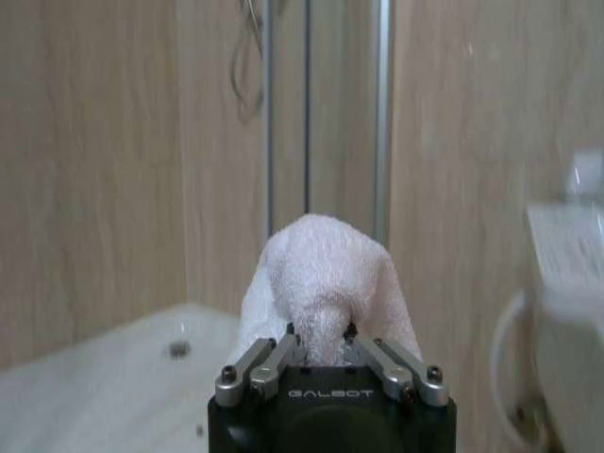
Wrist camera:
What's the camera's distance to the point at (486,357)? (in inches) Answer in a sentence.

Seen from the camera, the point at (486,357) lies at a depth of 30.6 in.

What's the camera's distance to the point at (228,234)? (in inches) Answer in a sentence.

Seen from the camera, the point at (228,234) lies at a depth of 45.4 in.

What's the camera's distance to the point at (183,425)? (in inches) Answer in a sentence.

Seen from the camera, the point at (183,425) lies at a depth of 29.7 in.

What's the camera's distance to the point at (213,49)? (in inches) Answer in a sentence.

Seen from the camera, the point at (213,49) lies at a depth of 45.2 in.

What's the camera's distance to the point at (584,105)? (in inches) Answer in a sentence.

Seen from the camera, the point at (584,105) lies at a depth of 25.5 in.

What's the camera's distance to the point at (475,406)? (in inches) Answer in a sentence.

Seen from the camera, the point at (475,406) lies at a depth of 31.5 in.

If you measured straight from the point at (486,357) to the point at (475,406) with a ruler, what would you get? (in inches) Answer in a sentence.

Measured point to point, the point at (486,357) and the point at (475,406) are 4.2 in apart.

